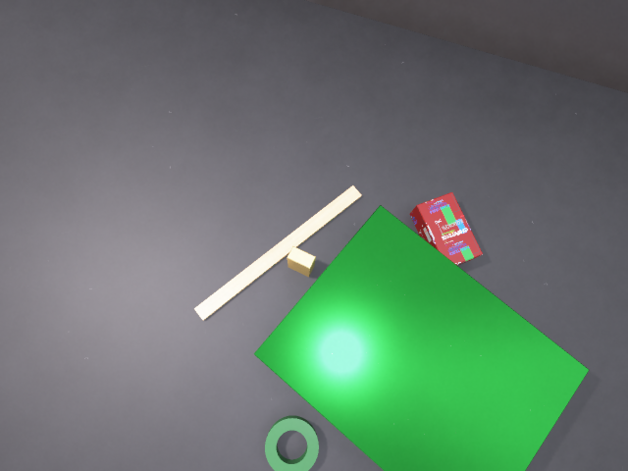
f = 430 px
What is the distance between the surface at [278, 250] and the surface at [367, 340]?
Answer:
15 centimeters.
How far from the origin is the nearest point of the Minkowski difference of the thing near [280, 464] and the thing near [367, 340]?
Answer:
2 centimeters.
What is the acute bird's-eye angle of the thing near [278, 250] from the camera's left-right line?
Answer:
39 deg.
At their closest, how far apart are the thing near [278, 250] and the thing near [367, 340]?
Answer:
3 centimeters.
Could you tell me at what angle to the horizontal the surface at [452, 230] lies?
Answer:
0 deg.
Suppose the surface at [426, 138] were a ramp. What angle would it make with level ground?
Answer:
0 deg.
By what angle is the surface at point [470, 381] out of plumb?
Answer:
90 deg.
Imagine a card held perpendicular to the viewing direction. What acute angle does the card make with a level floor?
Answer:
15 deg.
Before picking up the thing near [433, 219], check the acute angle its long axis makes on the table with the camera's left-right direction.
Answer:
69 deg.
